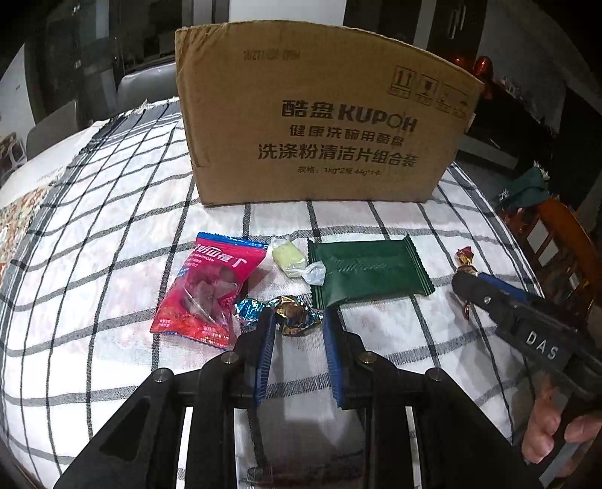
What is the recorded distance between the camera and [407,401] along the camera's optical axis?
0.065 m

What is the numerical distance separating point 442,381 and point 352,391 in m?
0.033

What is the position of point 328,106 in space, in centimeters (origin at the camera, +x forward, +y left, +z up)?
(12.8, -1.9, 9.8)

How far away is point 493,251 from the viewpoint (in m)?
0.195

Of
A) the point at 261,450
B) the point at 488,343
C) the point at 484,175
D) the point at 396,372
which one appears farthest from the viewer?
the point at 484,175

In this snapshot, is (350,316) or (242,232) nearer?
(350,316)

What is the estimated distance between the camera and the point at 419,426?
0.054m

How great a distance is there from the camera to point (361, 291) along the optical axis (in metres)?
0.147

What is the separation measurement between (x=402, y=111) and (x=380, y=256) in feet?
0.362

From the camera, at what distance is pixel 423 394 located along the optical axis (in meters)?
0.063

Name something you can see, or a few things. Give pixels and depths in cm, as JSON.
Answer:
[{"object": "green pack", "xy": [367, 271], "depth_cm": 15.4}, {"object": "pale candy", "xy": [292, 258], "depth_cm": 15.3}, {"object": "blue candy", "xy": [292, 310], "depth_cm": 13.0}, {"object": "red pack", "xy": [207, 290], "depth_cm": 12.2}, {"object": "box", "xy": [312, 124], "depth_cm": 13.9}, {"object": "bench", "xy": [113, 226], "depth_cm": 17.1}]

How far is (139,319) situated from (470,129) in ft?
9.337

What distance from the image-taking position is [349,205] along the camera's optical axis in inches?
8.14

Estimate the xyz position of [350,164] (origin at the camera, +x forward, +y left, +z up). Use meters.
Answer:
(0.173, -0.041, 0.073)

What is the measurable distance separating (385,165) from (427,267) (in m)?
0.093

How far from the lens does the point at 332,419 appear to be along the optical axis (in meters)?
0.105

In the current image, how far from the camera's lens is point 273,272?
15.9 centimetres
